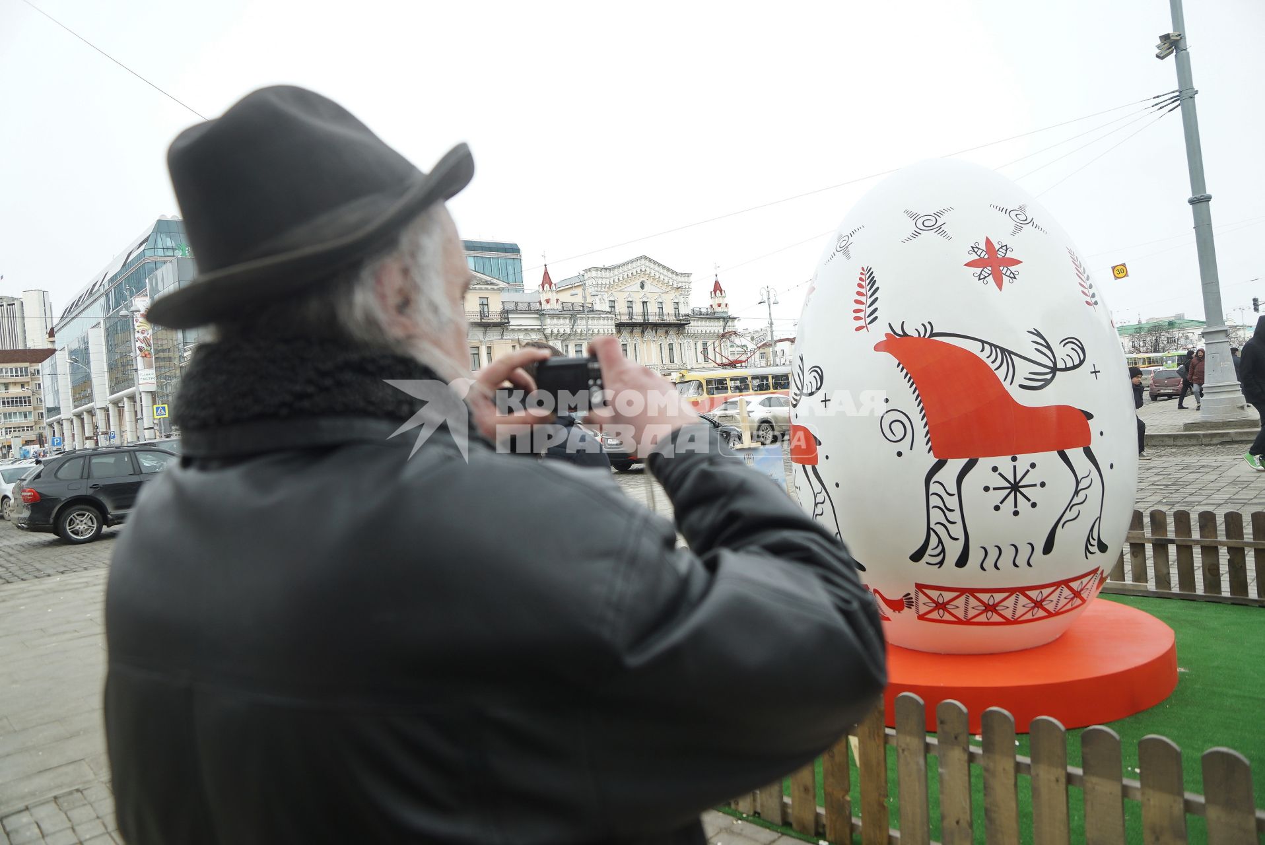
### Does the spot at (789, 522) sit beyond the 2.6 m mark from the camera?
no

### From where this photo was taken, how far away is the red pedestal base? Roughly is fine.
I'd estimate 4.1 m.

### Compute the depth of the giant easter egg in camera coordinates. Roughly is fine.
Roughly 4.0 m from the viewpoint.

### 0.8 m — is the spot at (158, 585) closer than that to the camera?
no

